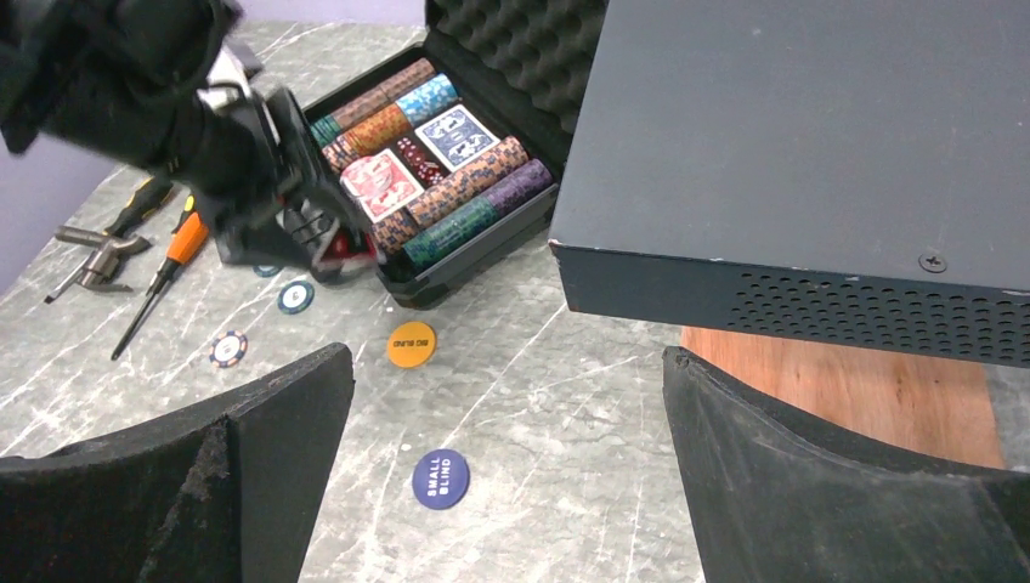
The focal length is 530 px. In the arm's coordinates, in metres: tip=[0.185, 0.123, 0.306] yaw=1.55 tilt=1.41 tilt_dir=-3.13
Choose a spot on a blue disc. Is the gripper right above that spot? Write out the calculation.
Blue disc: at (441, 474)
Spot straight below the gripper: (594, 511)
Gap right in the image ≈ -0.124 m
Gap up in the image ≈ 0.030 m
Image right, in the arm's axes = (cos(yaw), sin(yaw)) = (cos(1.55), sin(1.55)) = (0.021, 1.000)
Image up, in the arm's axes = (-sin(yaw), cos(yaw)) = (-1.000, 0.021)
Move = gap right * image right + gap up * image up = -0.124 * (0.021, 1.000) + 0.030 * (-1.000, 0.021) = (-0.033, -0.123) m
Goal = tip + move = (0.185, 0.123) + (-0.033, -0.123) = (0.152, 0.000) m
Distance to move = sqrt((-0.033)^2 + (-0.123)^2) = 0.127 m
Lined up (within 0.02 m)? 0.127 >= 0.02, so no
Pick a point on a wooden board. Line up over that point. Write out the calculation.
Wooden board: at (906, 400)
Spot straight below the gripper: (594, 511)
Gap right in the image ≈ 0.239 m
Gap up in the image ≈ 0.071 m
Image right, in the arm's axes = (cos(yaw), sin(yaw)) = (cos(1.55), sin(1.55)) = (0.021, 1.000)
Image up, in the arm's axes = (-sin(yaw), cos(yaw)) = (-1.000, 0.021)
Move = gap right * image right + gap up * image up = 0.239 * (0.021, 1.000) + 0.071 * (-1.000, 0.021) = (-0.066, 0.240) m
Goal = tip + move = (0.185, 0.123) + (-0.066, 0.240) = (0.119, 0.363) m
Distance to move = sqrt((-0.066)^2 + 0.240^2) = 0.249 m
Already lined up (within 0.02 m)? 0.249 >= 0.02, so no
